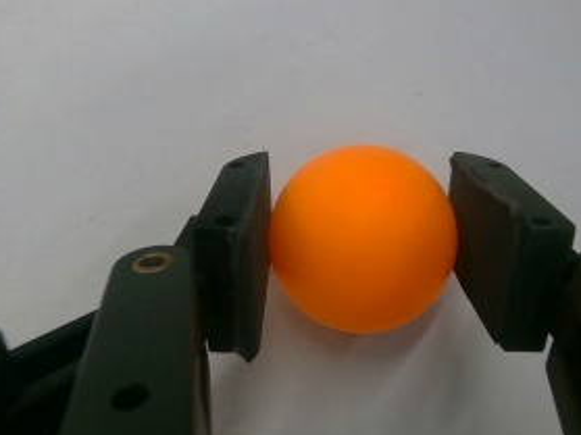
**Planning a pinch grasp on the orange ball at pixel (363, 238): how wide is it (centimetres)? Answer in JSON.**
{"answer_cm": 3.4}

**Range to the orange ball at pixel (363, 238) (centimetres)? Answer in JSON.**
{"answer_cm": 7.5}

